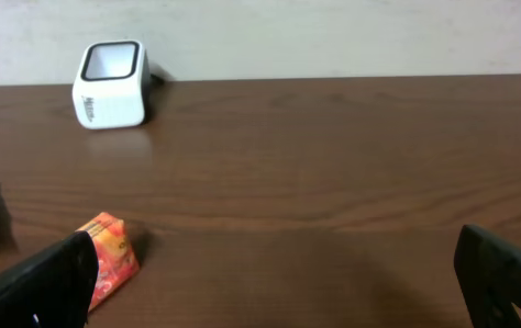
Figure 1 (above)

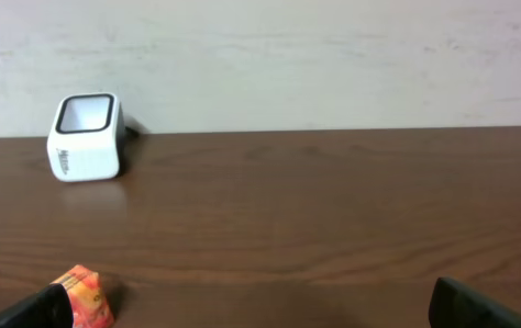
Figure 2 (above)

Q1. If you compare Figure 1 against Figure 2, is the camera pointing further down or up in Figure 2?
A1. up

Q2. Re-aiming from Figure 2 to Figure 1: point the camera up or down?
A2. down

